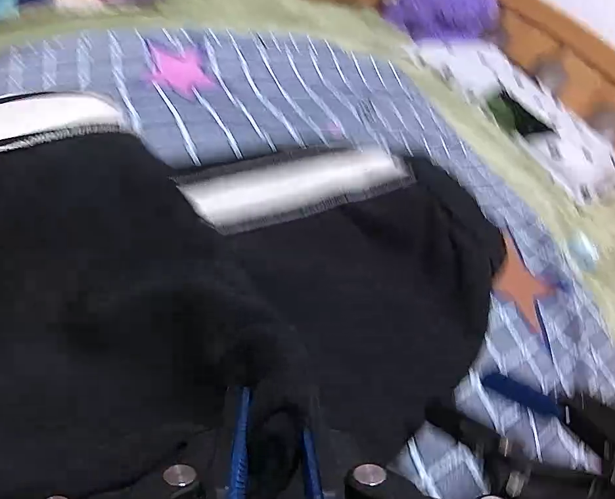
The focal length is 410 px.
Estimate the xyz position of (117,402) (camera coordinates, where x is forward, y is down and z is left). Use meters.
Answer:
(0.152, 0.066, 0.082)

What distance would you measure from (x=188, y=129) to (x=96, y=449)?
31.9cm

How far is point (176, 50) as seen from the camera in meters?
0.468

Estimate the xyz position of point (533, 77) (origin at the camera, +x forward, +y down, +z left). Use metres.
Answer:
(1.087, -0.579, -0.742)

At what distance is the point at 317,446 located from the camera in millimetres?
86

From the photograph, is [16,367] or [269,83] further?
[269,83]

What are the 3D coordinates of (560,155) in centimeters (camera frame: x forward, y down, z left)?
(74.8, -22.1, -55.7)

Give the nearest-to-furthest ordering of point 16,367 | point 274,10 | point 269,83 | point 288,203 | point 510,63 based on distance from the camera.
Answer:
point 16,367, point 288,203, point 269,83, point 274,10, point 510,63

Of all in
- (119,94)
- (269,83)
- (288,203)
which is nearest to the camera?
(288,203)

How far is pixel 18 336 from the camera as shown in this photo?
159mm

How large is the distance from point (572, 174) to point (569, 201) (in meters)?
0.074

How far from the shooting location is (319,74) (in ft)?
1.897

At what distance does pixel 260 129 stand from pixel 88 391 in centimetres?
33.7

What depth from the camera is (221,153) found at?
14.39 inches

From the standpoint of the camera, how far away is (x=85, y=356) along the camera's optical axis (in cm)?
16.1

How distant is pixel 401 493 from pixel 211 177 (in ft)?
0.912

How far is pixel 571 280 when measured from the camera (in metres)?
0.445

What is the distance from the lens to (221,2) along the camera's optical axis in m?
0.788

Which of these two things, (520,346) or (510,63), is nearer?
(520,346)

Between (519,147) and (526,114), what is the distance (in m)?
0.113

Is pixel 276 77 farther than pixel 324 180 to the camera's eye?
Yes

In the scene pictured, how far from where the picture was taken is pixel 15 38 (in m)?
0.450

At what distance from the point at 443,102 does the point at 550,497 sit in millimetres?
823
